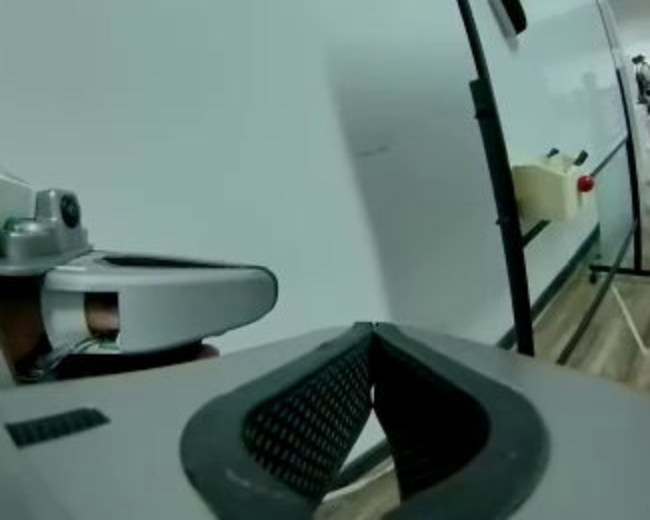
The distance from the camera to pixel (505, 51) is 0.419m.
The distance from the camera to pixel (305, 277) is 0.870m.
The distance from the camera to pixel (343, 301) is 0.938m.
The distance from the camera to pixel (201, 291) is 0.128m.
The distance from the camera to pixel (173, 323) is 0.126m.
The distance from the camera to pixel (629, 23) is 1.195m.
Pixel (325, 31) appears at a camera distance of 0.707m.
